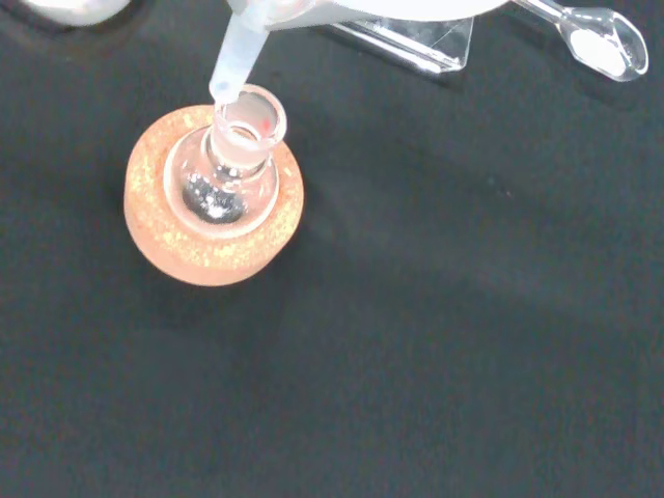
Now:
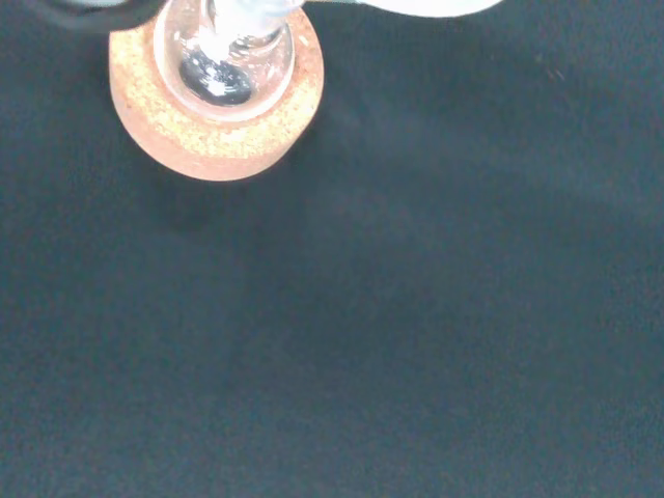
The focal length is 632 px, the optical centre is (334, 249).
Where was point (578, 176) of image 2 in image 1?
[526, 284]
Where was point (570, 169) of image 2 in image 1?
[518, 277]
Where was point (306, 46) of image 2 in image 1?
[289, 176]
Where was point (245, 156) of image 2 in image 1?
[234, 267]
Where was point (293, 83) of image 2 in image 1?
[277, 206]
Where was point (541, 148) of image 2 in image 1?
[492, 259]
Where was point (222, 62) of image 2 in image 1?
[219, 190]
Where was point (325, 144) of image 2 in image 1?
[304, 254]
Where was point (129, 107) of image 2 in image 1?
[139, 227]
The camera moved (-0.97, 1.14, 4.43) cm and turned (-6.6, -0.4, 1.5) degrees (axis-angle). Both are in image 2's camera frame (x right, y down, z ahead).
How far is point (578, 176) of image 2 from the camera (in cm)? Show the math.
Match in image 1: (526, 284)
Lens distortion: small
Without the rotation = (526, 284) rotated by (6.6, 0.4, -1.5) degrees = (531, 206)
Shift in x = 531 - 578 = -47 px
Pixels from centre = 531 - 334 = 197 px
Depth = (focal length * move right - pixels from centre * move ahead) / shift = (632 * (-0.97) - 197 * 4.43) / (-47) = (-613.04 - 872.71) / (-47) = -1485.75 / (-47) = 31.6 cm
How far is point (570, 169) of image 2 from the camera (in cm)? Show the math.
Match in image 1: (518, 277)
Lens distortion: small
Without the rotation = (518, 277) rotated by (6.6, 0.4, -1.5) degrees = (523, 199)
Shift in x = 523 - 570 = -47 px
Pixels from centre = 523 - 334 = 189 px
Depth = (focal length * move right - pixels from centre * move ahead) / shift = (632 * (-0.97) - 189 * 4.43) / (-47) = (-613.04 - 837.27) / (-47) = -1450.31 / (-47) = 30.9 cm
